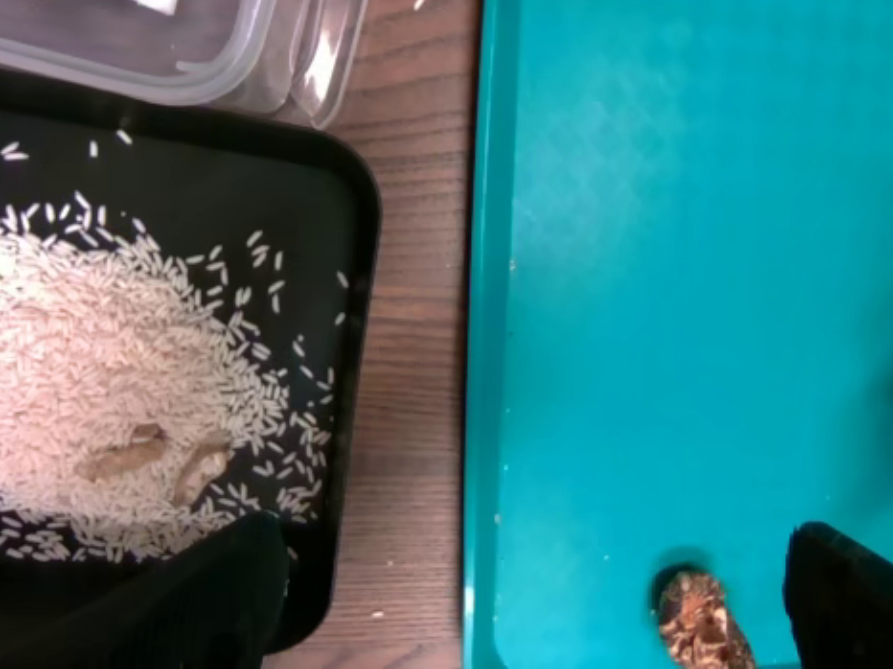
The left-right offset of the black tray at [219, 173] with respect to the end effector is 11.6 cm to the left.
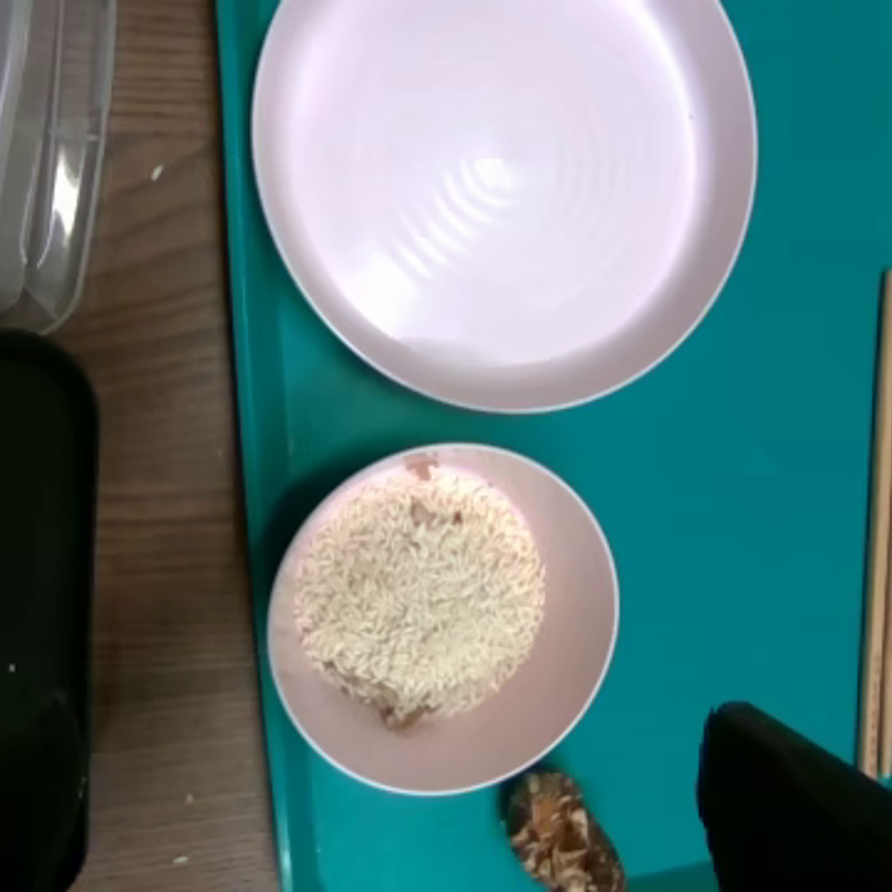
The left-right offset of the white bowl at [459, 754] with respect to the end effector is 2.4 cm to the right.
